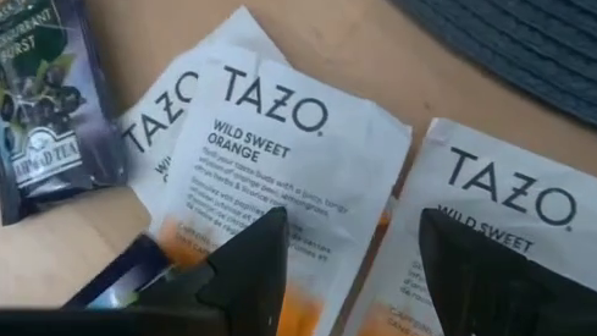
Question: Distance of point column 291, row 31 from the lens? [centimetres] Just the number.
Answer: 12.0

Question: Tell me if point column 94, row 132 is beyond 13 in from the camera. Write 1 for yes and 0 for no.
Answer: 0

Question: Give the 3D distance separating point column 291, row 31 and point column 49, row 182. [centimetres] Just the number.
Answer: 9.9

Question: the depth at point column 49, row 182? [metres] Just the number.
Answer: 0.143

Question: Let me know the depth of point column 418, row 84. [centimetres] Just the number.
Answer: 11.0

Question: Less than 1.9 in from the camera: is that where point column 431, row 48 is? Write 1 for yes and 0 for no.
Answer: 0

